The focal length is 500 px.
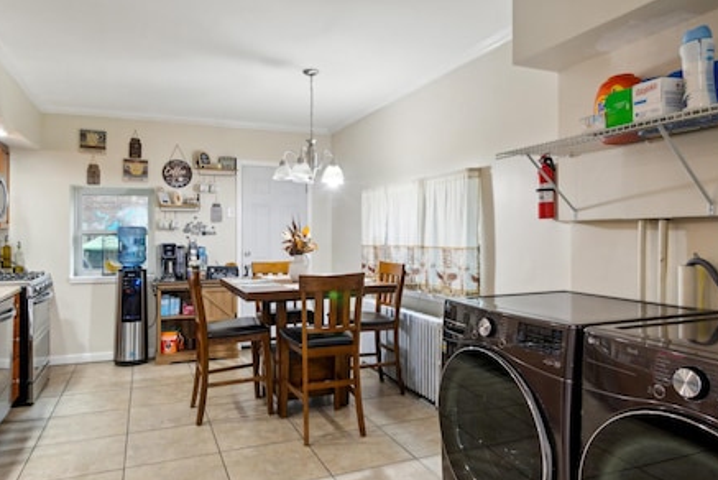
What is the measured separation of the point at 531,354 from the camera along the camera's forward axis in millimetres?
1553

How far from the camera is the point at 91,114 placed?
4.78 metres

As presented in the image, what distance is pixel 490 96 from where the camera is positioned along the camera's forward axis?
10.6 feet

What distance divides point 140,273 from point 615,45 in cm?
419

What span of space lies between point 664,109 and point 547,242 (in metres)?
1.11

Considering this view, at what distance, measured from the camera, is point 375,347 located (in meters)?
4.10

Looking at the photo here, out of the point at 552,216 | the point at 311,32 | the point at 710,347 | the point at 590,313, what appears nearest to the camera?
the point at 710,347

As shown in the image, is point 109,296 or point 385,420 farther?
point 109,296

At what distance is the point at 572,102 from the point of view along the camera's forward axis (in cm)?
246

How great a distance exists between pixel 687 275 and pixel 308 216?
431cm

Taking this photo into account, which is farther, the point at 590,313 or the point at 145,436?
the point at 145,436

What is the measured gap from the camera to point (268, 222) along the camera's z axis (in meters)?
5.59

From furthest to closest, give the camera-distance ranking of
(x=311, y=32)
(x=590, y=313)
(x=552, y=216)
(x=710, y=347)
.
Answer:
(x=311, y=32) → (x=552, y=216) → (x=590, y=313) → (x=710, y=347)

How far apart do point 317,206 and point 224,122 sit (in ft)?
4.55

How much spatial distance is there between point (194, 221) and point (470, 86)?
10.4 ft

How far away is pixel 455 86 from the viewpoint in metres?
3.58

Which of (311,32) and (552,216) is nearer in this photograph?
(552,216)

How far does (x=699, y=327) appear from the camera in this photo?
147 centimetres

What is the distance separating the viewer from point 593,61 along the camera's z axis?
236cm

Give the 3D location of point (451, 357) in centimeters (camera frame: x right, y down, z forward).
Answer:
(35, 45, 193)

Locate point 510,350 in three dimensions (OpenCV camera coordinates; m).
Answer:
(0.49, 0.36, 1.64)

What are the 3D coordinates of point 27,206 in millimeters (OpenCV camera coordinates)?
(-3114, -317, 4558)

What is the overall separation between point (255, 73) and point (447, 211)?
179cm
